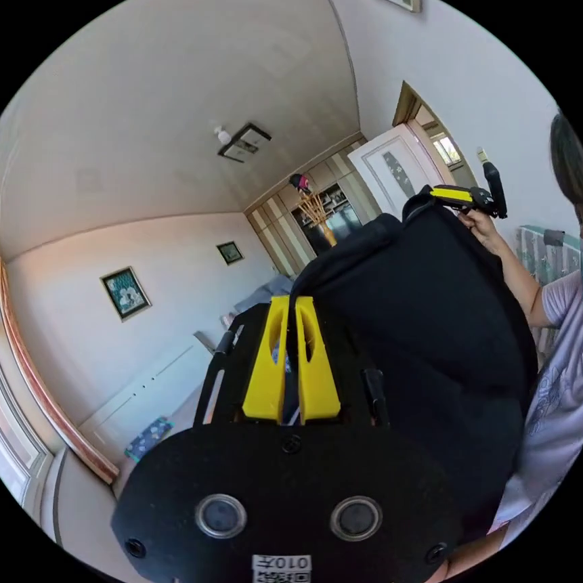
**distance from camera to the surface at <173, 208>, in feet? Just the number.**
8.3

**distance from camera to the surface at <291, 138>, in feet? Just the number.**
7.8

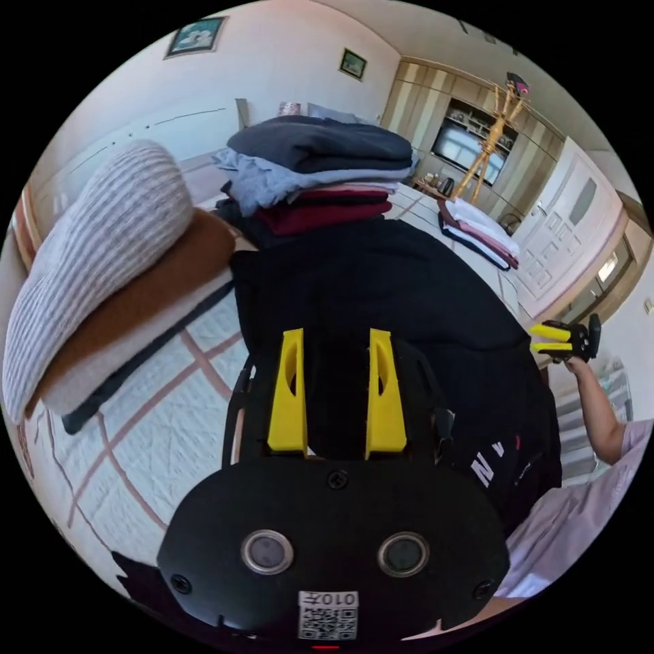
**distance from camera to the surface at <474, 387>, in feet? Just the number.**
0.8

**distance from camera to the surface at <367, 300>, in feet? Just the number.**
0.9

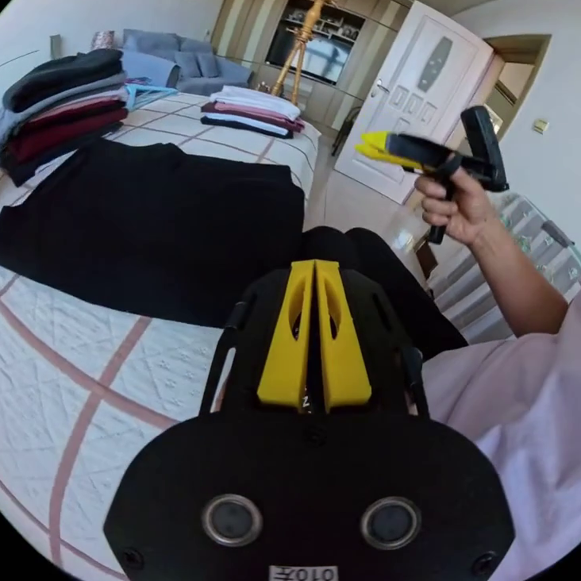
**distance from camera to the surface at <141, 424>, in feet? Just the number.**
0.5

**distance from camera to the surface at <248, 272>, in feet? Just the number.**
0.9

